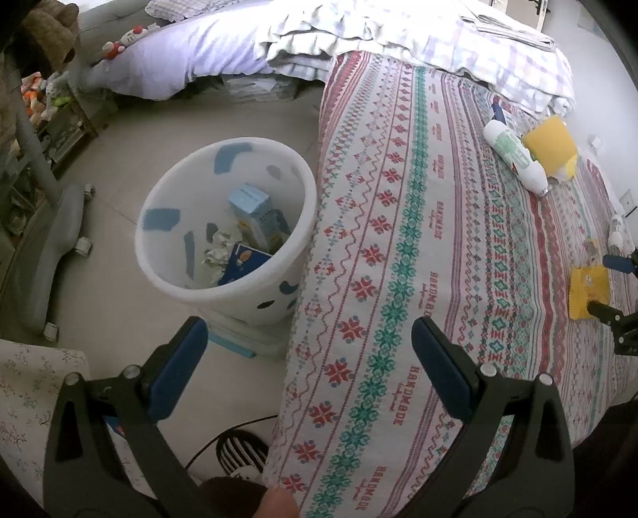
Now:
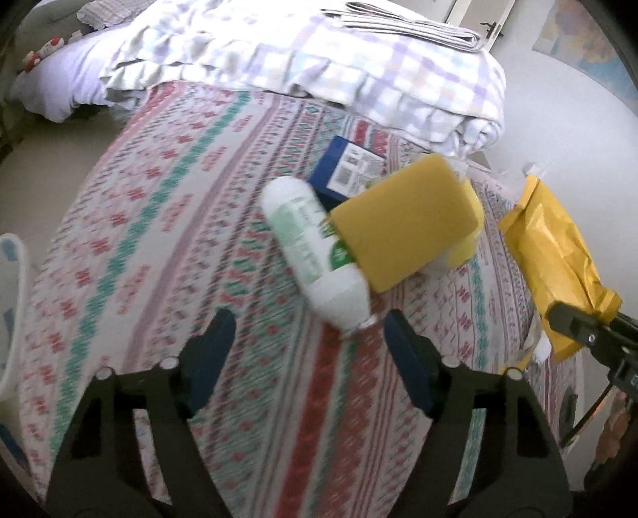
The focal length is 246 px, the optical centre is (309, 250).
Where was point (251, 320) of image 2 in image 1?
[503, 187]
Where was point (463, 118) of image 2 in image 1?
[552, 96]
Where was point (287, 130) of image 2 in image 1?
[460, 97]
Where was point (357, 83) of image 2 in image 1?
[496, 71]
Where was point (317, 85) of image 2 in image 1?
[476, 70]
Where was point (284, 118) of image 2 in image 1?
[453, 89]
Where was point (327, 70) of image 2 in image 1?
[477, 60]
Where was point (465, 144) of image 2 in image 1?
[554, 113]
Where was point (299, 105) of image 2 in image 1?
[458, 81]
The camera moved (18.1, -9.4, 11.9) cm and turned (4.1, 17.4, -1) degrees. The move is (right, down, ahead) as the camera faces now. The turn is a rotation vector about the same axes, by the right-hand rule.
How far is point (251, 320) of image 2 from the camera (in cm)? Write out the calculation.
Same point in image 1: (503, 187)
Lens distortion: too large to triangulate
Estimated depth ~ 14.4 cm
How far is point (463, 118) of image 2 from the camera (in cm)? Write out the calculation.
Same point in image 1: (552, 96)
Lens distortion: too large to triangulate
Estimated depth ~ 23.1 cm
